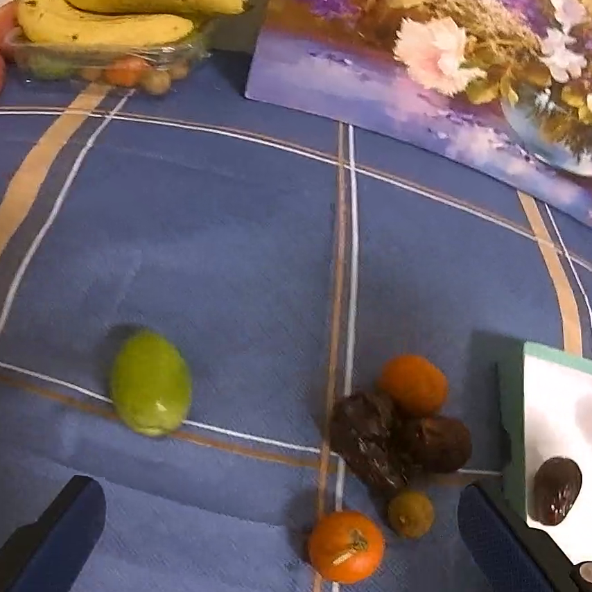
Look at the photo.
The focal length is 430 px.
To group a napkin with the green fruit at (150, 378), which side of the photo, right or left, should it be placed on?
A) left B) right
A
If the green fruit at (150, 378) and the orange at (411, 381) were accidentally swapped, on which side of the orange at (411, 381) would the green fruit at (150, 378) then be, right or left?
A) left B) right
B
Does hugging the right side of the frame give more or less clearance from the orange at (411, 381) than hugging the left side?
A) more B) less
B
